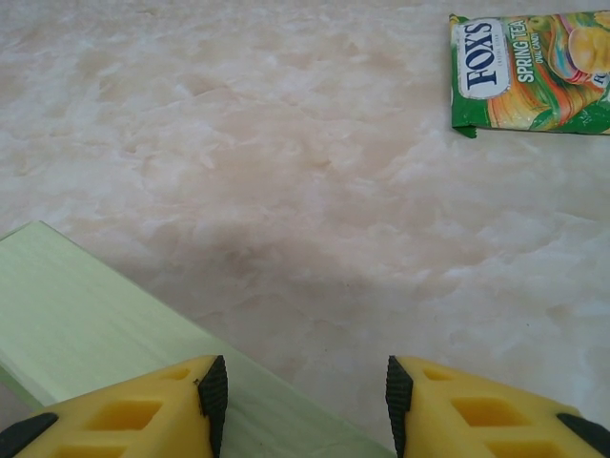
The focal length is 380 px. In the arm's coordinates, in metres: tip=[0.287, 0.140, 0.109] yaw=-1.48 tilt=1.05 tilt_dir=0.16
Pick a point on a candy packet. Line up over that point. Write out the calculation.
Candy packet: pixel (530, 72)
Going straight down, the gripper lands at: (308, 376)
Offset right in the image ≈ 0.152 m
Offset up in the image ≈ 0.218 m
Image right, in the arm's axes = (cos(yaw), sin(yaw)) = (cos(-1.48), sin(-1.48)) = (0.091, -0.996)
Image up, in the arm's axes = (-sin(yaw), cos(yaw)) = (0.996, 0.091)
Move = offset right · image right + offset up · image up = 0.152 · (0.091, -0.996) + 0.218 · (0.996, 0.091) = (0.231, -0.132) m
New position = tip + move = (0.287, 0.140) + (0.231, -0.132) = (0.518, 0.008) m
Length of the move = √(0.231² + (-0.132)²) = 0.266 m
Already lined up (within 0.02 m)? 0.266 ≥ 0.02, so no
